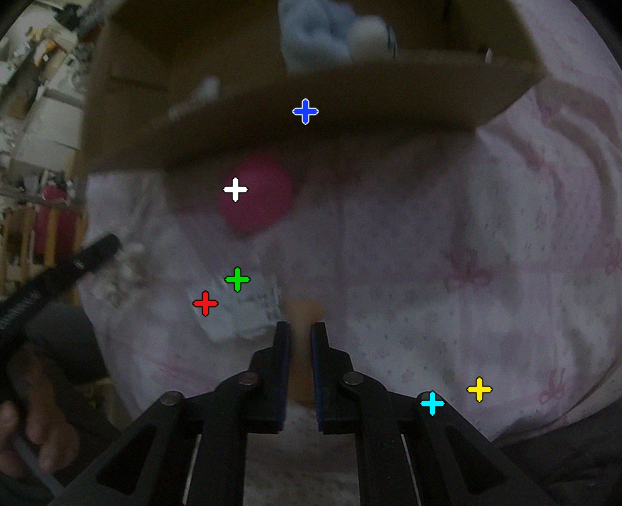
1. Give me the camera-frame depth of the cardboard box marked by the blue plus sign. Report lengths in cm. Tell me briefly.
Maybe 11.0 cm.
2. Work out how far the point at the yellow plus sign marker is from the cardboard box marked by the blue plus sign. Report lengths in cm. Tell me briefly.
The distance is about 15.6 cm.
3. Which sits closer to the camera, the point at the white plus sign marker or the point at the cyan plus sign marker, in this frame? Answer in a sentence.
The point at the cyan plus sign marker is nearer the lens.
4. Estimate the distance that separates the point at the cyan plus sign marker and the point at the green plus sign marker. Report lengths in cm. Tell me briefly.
~12.6 cm
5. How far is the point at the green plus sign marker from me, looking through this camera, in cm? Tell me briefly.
That's 15.0 cm.
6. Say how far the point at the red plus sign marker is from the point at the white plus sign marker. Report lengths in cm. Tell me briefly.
7.1 cm or so.
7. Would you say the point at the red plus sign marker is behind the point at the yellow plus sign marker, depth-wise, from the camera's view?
yes
